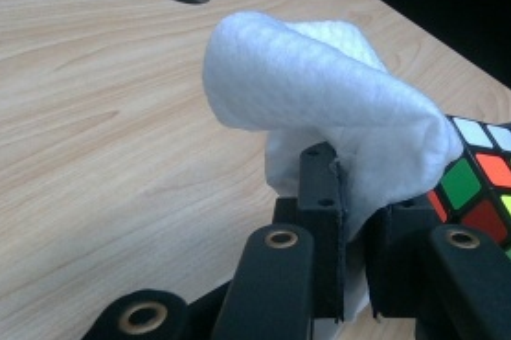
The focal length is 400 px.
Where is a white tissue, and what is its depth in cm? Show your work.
Location: (298, 83)
Endpoints: (224, 19), (407, 198)
Size in pixels = √((407 - 224)² + (198 - 19)²) = 256 px
True size ≈ 6.1 cm
Distance = focal length × true size / size in pixels = 400 × 6.1 / 256 = 9.5 cm
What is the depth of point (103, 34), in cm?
27.5
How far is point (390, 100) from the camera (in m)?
0.088
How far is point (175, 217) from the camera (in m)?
0.201
